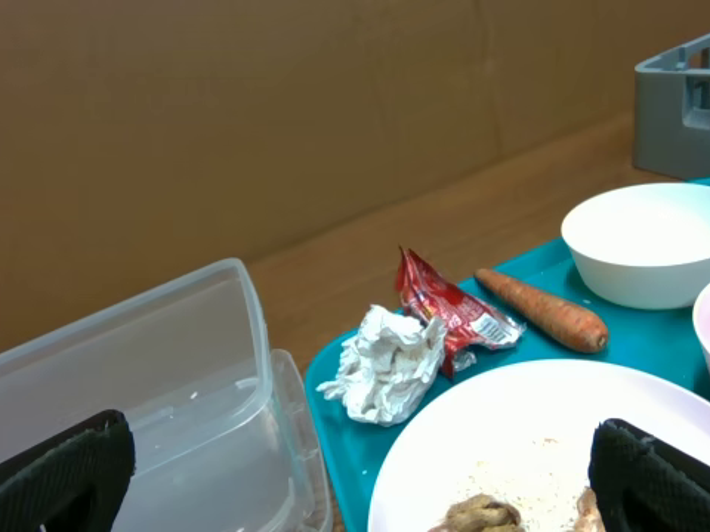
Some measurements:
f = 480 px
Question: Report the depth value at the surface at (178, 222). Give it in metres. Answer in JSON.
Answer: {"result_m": 0.591}

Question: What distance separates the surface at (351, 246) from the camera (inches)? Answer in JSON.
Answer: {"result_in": 22.5}

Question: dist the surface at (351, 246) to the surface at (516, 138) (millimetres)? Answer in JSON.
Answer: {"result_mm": 278}

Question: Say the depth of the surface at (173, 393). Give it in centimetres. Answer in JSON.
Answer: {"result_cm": 40.1}

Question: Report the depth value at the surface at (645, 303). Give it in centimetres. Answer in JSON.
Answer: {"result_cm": 31.9}

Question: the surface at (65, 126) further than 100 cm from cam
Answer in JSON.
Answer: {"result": false}

